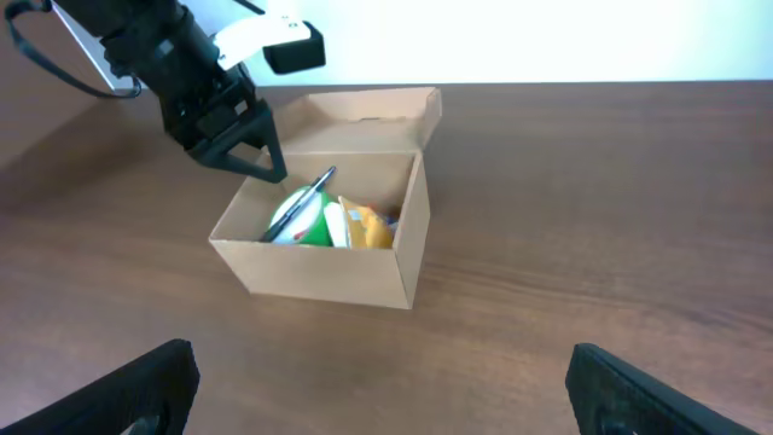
- In gripper-forward terms, how far away is the pen from the tips? [mm] Number only.
= 351
- For the pen, what's the left/right correction for the gripper? [mm] Number only. Positive means right.
= -73
